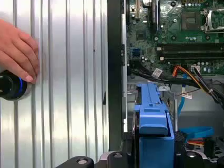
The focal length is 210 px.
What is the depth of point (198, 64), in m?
0.45
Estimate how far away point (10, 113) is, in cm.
46.7
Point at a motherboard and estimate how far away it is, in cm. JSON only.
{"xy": [191, 22], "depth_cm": 45.7}
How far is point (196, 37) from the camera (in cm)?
45.7
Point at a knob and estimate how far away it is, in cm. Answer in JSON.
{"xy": [9, 85], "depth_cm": 41.6}
